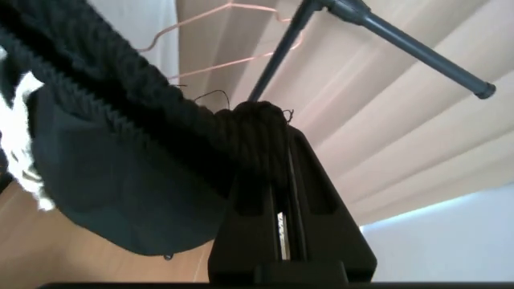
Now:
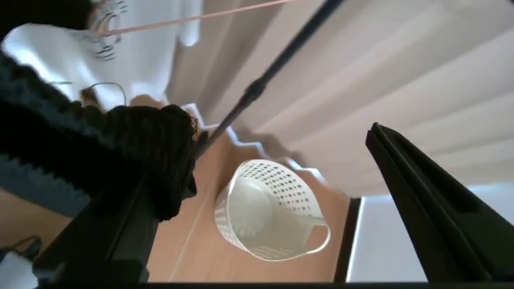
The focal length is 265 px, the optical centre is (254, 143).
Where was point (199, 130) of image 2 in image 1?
hidden
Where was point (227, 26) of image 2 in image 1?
[202, 83]
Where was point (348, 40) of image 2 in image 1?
[305, 80]
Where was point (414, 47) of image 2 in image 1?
[360, 78]
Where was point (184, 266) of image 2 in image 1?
out of view
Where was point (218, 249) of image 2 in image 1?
out of view
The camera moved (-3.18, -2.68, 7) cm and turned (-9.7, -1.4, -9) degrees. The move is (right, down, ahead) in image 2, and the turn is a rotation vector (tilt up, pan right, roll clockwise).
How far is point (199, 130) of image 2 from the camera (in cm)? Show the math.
Match in image 1: hidden, so can't triangulate
Depth by eye ~ 133.7 cm
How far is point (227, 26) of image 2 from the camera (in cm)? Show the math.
Match in image 1: (202, 83)
Lens distortion: small
Corrected for the turn = (202, 83) rotated by (9.7, 1.4, 9) degrees = (220, 27)
Disparity in x = 220 - 227 = -7 px, too small to triangulate
Depth by eye ~ 81.9 cm
